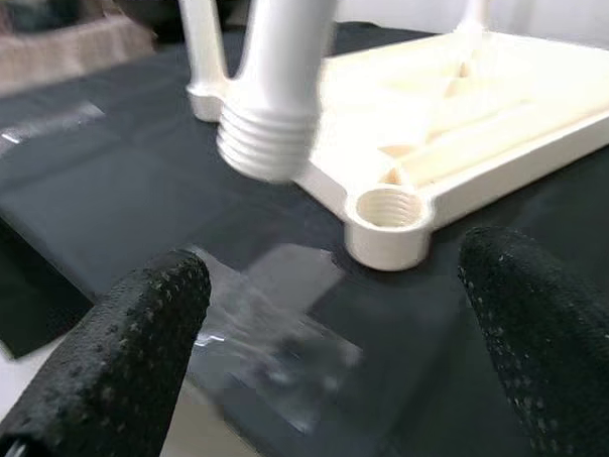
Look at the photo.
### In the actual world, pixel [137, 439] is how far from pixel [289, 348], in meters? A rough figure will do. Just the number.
0.15

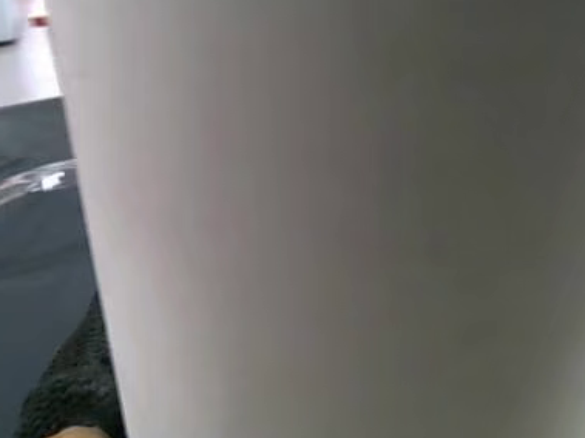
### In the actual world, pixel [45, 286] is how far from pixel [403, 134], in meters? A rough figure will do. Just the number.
0.34

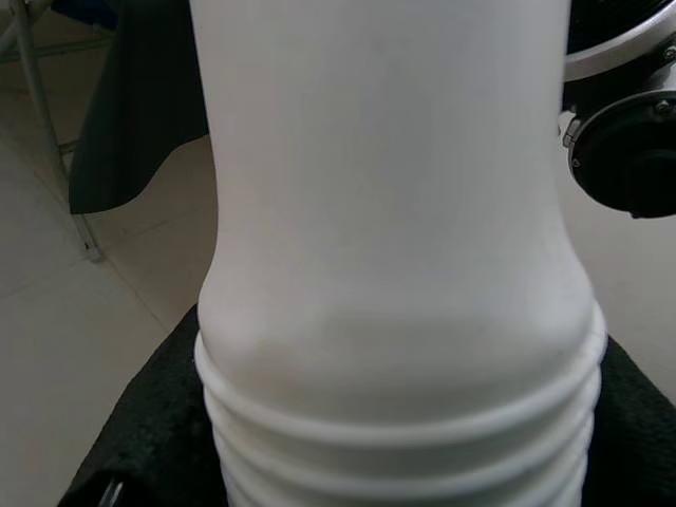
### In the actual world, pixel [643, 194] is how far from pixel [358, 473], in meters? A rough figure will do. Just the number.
0.20

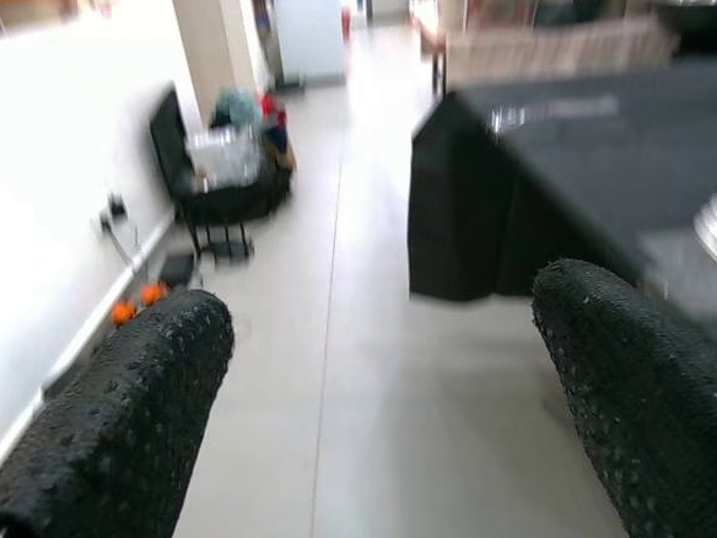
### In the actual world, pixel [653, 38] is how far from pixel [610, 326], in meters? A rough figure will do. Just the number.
1.39

